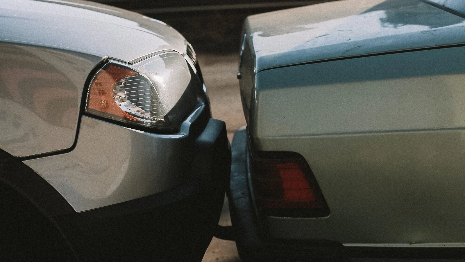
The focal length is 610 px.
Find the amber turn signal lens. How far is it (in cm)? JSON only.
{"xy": [106, 91], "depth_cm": 165.4}
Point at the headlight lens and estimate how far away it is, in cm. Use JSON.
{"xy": [145, 91], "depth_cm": 171.7}
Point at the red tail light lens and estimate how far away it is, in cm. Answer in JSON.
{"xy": [286, 186], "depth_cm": 158.4}
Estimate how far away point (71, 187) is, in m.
1.632
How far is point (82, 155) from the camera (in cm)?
162.4
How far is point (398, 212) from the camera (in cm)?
151.9
